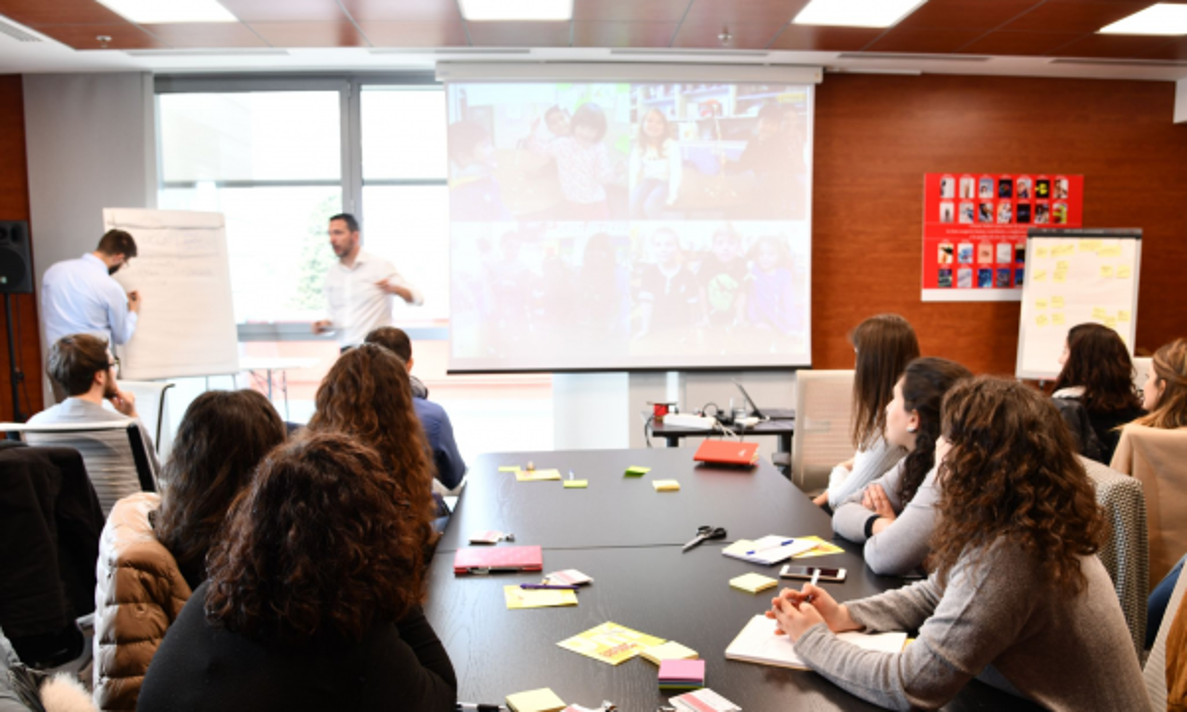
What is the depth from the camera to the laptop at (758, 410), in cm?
455.3
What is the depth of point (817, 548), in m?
2.15
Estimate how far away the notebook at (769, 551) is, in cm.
213.7
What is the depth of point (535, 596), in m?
1.84
